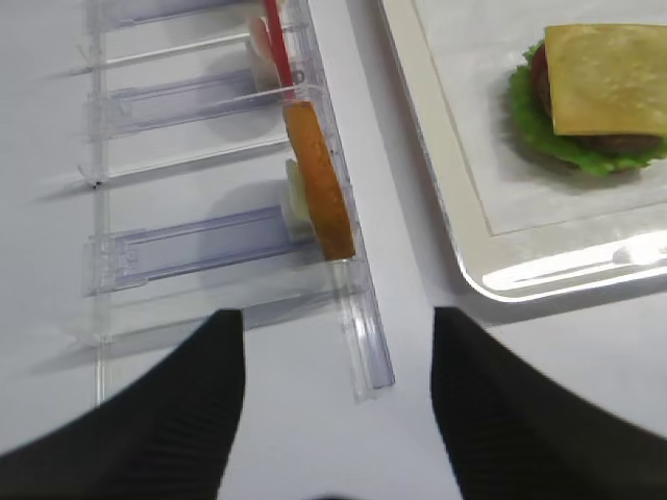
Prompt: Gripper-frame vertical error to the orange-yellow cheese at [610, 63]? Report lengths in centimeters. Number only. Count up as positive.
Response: 4.7

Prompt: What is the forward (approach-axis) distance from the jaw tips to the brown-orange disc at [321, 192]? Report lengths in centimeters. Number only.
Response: 14.6

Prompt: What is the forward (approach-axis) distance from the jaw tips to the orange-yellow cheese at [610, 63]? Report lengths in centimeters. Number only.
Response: 24.4

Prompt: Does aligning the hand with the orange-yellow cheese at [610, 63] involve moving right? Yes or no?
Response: yes

